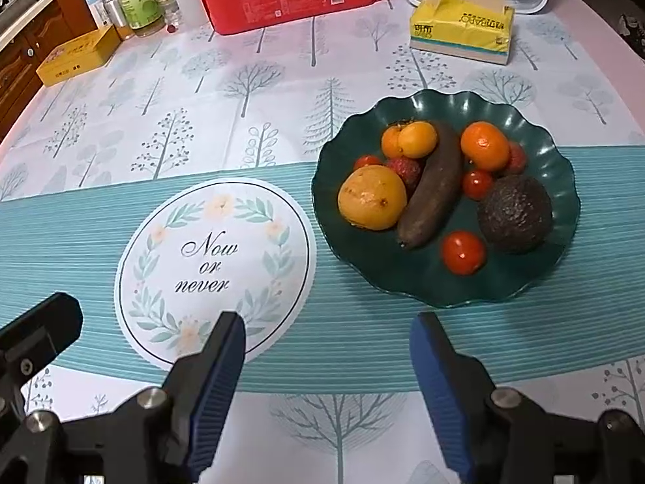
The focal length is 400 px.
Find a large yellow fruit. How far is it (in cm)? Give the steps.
Pixel: (370, 199)
Opposite edges: (356, 226), (389, 168)
Size in pixels = √((389 - 356)² + (226 - 168)²) = 67 px
Real size ≈ 5.3 cm
Distance = focal length × real size / size in pixels = 400 × 5.3 / 67 = 31.6 cm
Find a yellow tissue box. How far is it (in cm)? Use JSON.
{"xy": [88, 51], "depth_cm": 62.8}
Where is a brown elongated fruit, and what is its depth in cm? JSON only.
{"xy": [435, 196], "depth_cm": 30.7}
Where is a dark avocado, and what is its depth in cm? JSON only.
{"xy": [515, 213], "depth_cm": 26.9}
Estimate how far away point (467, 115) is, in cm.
38.5
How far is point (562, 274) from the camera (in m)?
0.288
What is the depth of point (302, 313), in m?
0.309
